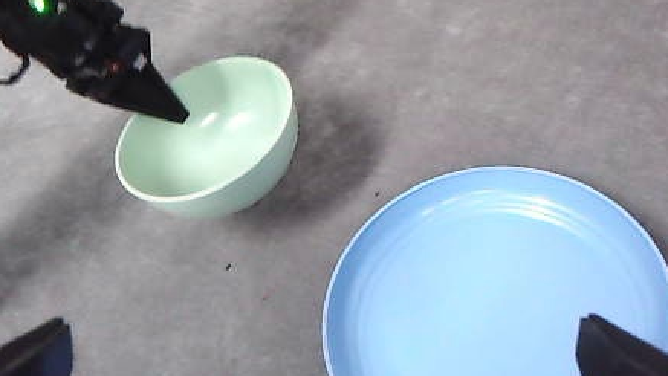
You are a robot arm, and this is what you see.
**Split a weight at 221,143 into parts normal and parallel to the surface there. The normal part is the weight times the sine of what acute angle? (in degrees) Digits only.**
71

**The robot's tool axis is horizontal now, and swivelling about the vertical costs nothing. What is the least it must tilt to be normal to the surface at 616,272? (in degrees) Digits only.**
62

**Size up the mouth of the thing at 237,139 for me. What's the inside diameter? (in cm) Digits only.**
13.2

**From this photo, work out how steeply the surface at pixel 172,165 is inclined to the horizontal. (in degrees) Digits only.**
46

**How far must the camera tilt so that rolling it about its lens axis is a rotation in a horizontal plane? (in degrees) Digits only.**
39

